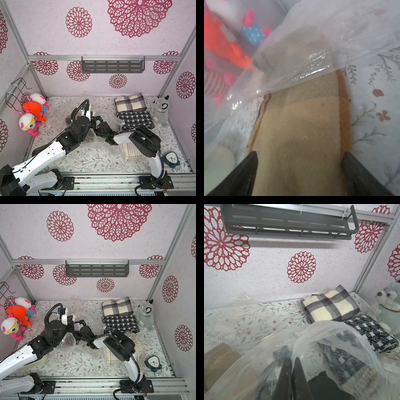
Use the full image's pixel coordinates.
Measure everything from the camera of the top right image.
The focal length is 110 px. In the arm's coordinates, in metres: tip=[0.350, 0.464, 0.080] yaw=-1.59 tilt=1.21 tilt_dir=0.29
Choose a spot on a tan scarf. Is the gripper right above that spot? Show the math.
Tan scarf: at (297, 127)
Where the gripper would land: (329, 165)
Offset right in the picture: about -0.016 m
Offset up in the picture: about 0.036 m
Picture right, in the arm's axes = (cos(yaw), sin(yaw)) = (cos(-1.59), sin(-1.59)) = (-0.019, -1.000)
Picture up, in the arm's axes = (-sin(yaw), cos(yaw)) = (1.000, -0.019)
Move = offset right * picture right + offset up * picture up = -0.016 * (-0.019, -1.000) + 0.036 * (1.000, -0.019) = (0.036, 0.015) m
New position = tip + move = (0.350, 0.464) + (0.036, 0.015) = (0.386, 0.479) m
Length of the move = sqrt(0.036^2 + 0.015^2) = 0.039 m
Lined up (within 0.02 m)? 0.039 >= 0.02, so no
